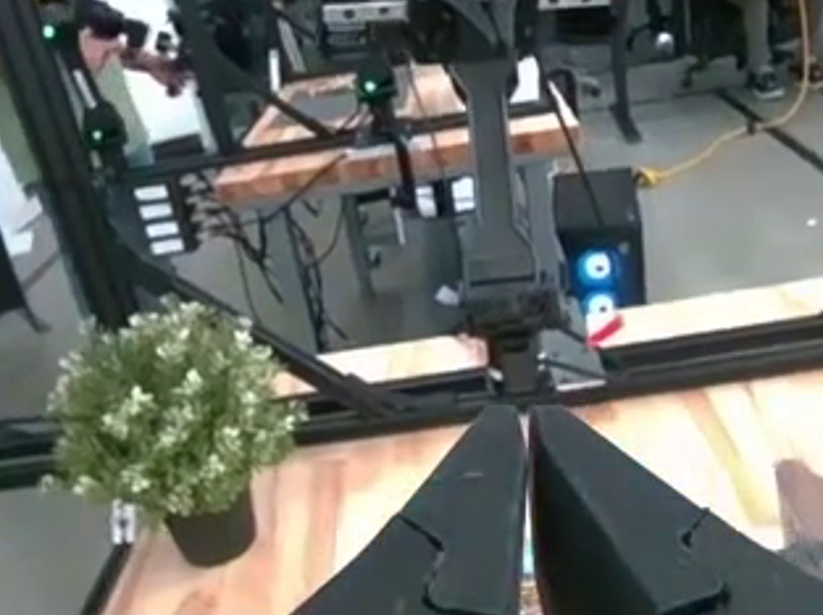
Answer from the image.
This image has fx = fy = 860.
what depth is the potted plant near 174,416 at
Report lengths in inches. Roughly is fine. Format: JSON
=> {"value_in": 24}
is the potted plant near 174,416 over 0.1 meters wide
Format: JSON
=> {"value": true}
